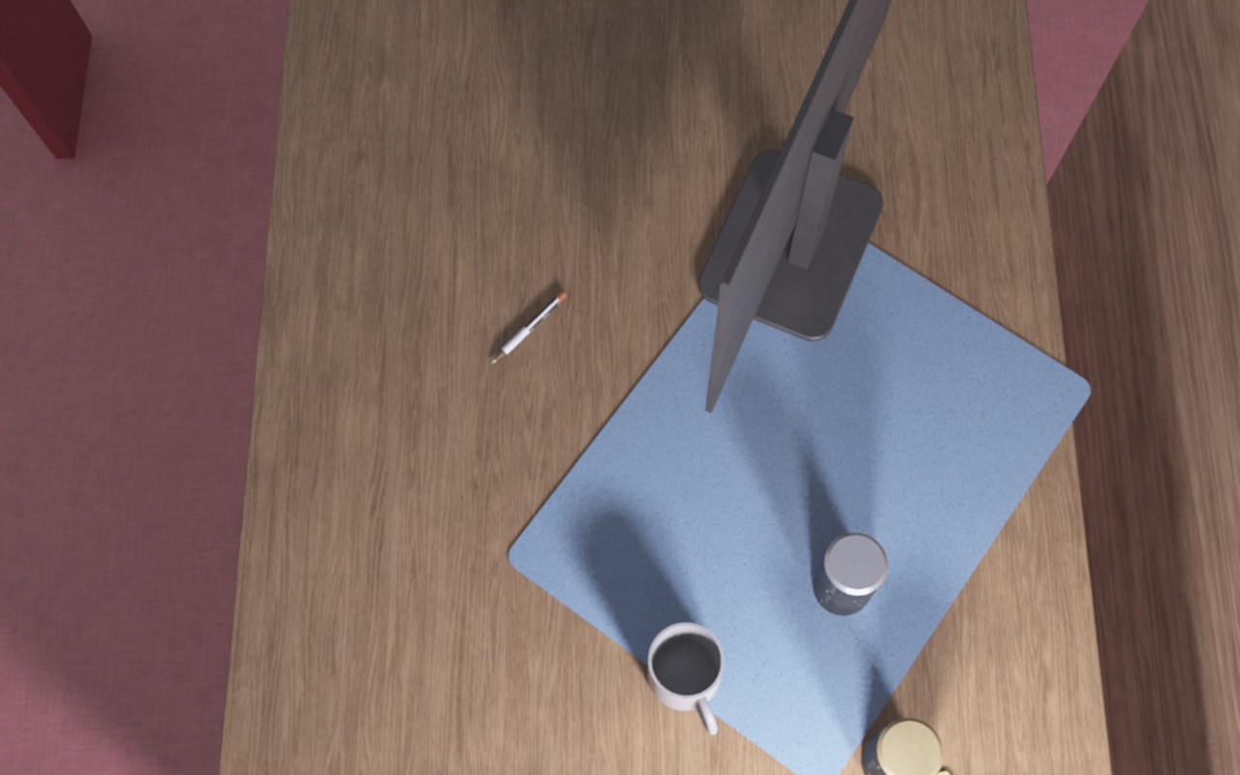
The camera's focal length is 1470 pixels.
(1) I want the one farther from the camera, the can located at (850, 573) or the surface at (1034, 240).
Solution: the surface at (1034, 240)
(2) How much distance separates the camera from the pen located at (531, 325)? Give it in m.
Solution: 1.74 metres
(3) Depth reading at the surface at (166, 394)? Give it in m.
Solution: 2.69 metres
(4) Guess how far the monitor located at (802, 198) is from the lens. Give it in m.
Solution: 1.61 metres
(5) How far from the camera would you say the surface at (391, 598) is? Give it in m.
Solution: 1.64 metres
